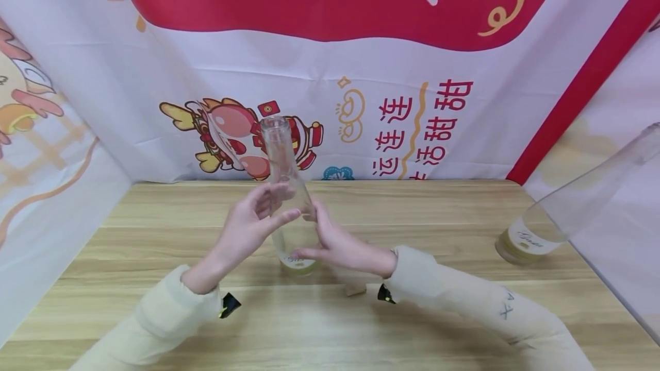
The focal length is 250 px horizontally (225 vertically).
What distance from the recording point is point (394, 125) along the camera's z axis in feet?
1.859

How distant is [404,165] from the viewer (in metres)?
0.649

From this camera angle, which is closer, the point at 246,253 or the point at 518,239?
the point at 246,253

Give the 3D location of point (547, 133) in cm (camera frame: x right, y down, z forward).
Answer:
(48.6, -13.1, 56.7)

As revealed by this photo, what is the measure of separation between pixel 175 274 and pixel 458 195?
0.618 meters

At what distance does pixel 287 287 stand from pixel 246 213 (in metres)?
0.228

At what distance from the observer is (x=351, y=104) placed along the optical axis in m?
0.525

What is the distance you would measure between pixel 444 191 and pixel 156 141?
712 millimetres

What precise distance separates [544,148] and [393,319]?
0.557 meters

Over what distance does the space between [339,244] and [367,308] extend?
0.182 m

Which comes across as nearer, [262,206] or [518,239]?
[262,206]

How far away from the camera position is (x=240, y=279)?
0.457 meters

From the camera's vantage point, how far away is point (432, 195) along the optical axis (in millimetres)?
633

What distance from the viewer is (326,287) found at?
1.471 feet

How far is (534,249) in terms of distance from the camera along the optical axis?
1.448ft

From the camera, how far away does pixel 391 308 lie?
424mm

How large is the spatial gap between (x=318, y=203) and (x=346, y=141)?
27.8 cm

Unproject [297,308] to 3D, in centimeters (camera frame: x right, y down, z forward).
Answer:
(-6.4, 23.1, 41.9)

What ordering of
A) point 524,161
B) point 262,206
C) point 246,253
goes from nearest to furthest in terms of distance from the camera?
point 246,253
point 262,206
point 524,161

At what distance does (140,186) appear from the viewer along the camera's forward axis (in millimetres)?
622

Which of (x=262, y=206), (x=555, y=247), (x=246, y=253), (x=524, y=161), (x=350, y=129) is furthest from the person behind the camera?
(x=524, y=161)

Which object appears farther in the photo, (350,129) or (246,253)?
(350,129)

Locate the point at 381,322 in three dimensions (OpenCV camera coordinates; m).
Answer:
(0.077, 0.252, 0.409)
